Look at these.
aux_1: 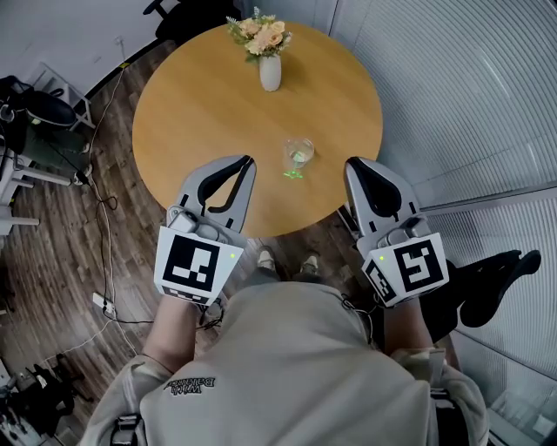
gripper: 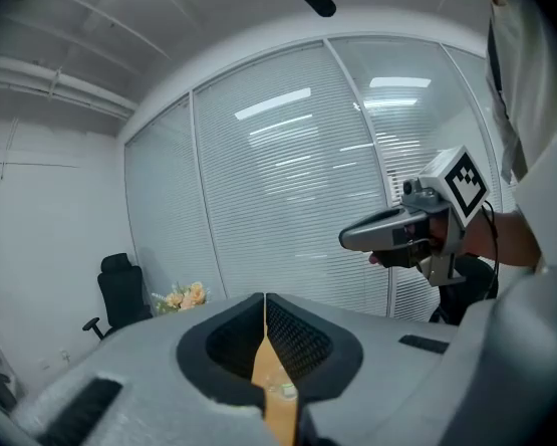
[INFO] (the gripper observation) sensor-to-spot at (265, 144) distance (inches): 33.1
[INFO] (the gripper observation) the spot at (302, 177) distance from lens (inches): 32.4
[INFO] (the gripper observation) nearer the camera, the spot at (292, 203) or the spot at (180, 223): spot at (292, 203)
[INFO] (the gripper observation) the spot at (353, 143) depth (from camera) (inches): 29.4
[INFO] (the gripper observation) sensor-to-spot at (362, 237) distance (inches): 7.3
